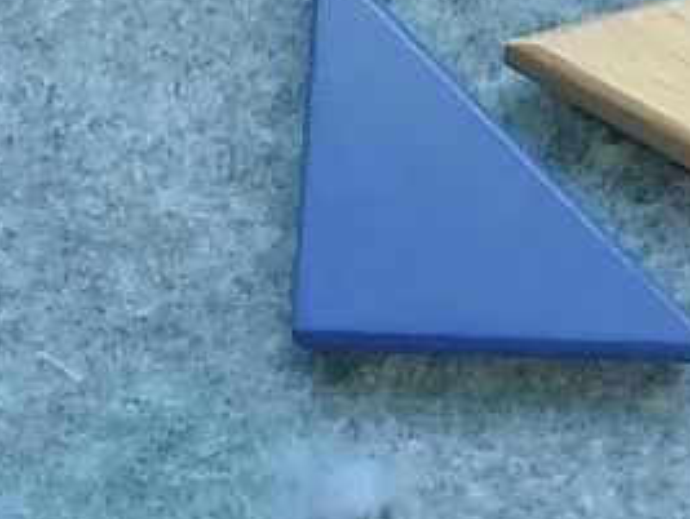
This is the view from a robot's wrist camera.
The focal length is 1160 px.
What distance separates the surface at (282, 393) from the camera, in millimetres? About 132 millimetres
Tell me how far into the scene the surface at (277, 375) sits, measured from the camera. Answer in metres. About 0.133 metres
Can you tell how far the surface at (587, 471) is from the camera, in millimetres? About 128 millimetres
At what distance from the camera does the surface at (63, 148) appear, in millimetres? About 141 millimetres
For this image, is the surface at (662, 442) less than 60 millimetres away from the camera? No
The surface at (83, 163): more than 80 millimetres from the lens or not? Yes
